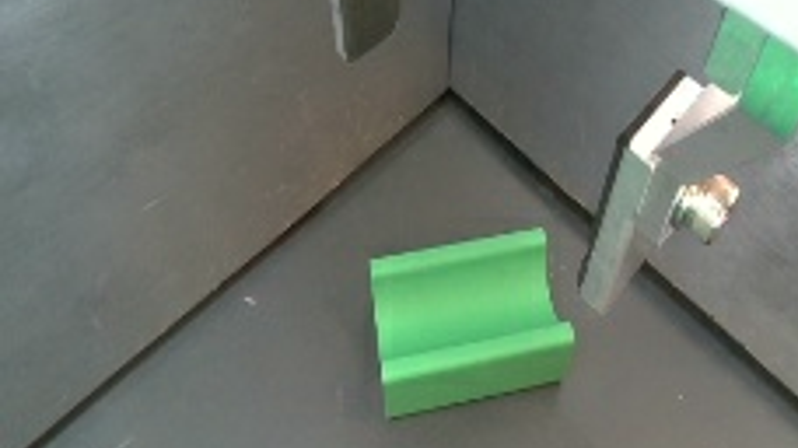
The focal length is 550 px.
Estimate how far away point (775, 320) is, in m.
0.30
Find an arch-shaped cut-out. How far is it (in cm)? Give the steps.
Pixel: (463, 320)
Endpoints: (379, 339), (551, 306)
Apparent size = √((551 - 379)² + (339 - 306)²) = 175 px
Physical size ≈ 9.8 cm
Distance = focal length · physical size / apparent size = 550 · 9.8 / 175 = 30.8 cm
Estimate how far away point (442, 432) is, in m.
0.30
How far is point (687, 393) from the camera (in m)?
0.31
